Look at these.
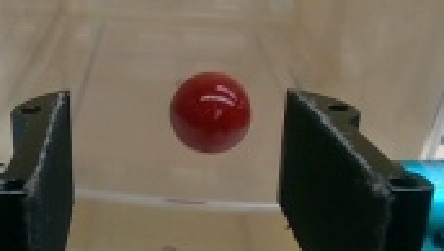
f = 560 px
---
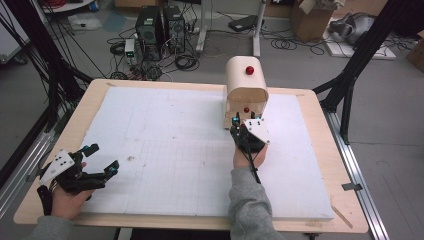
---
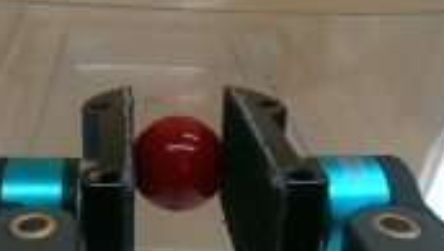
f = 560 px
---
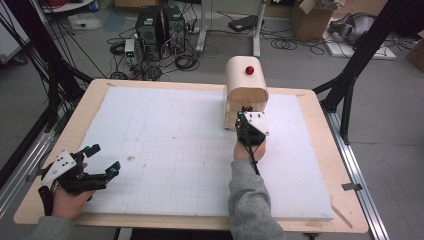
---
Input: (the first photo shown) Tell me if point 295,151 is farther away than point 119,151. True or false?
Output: False
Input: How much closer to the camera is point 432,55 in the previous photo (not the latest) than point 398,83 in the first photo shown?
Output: 45mm
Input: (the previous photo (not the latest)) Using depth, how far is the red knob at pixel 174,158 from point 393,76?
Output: Around 51mm
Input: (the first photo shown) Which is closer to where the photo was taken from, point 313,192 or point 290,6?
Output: Point 313,192
